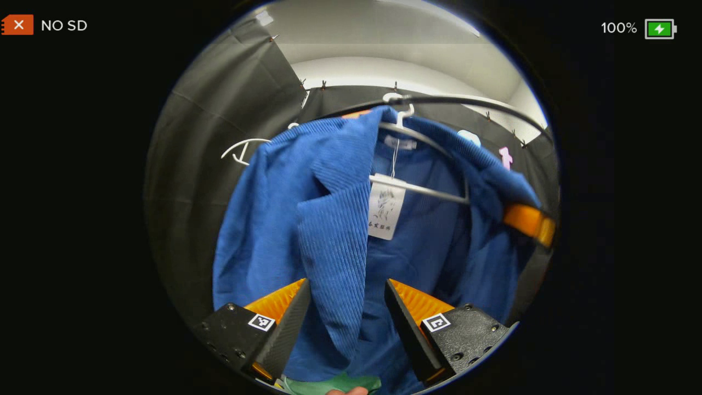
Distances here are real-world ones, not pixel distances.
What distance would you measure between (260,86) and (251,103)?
120 millimetres

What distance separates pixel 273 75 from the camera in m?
0.639

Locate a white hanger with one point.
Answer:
(419, 190)

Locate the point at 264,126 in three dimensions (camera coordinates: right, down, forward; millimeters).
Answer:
(-457, -435, 760)

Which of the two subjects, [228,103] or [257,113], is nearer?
[228,103]

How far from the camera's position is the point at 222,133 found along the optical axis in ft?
1.727

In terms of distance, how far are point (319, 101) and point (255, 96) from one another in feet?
1.524

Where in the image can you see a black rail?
[482,103]

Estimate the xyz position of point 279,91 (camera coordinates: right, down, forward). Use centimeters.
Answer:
(-40.9, -69.4, 75.2)

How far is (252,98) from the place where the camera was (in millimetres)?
598

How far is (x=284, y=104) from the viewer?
83.9cm

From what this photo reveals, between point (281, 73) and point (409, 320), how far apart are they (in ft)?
3.823

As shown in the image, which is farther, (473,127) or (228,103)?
(473,127)

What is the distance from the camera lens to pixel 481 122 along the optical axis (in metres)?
0.767

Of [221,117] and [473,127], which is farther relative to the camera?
[473,127]

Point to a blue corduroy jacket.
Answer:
[329, 219]

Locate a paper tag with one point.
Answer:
[385,211]

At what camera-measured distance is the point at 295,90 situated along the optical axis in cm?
87.6

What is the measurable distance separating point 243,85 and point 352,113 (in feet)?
2.091

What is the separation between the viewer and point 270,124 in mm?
802

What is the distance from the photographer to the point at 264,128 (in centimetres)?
76.6
